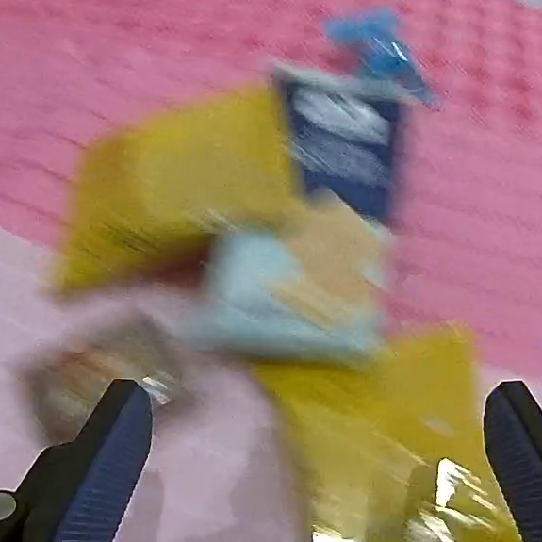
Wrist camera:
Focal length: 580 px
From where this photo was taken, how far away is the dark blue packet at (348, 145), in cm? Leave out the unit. 20.8
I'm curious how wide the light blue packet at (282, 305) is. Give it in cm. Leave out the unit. 5.6
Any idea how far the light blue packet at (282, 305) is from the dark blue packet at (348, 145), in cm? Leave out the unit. 6.7
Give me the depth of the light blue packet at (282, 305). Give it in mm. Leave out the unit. 174
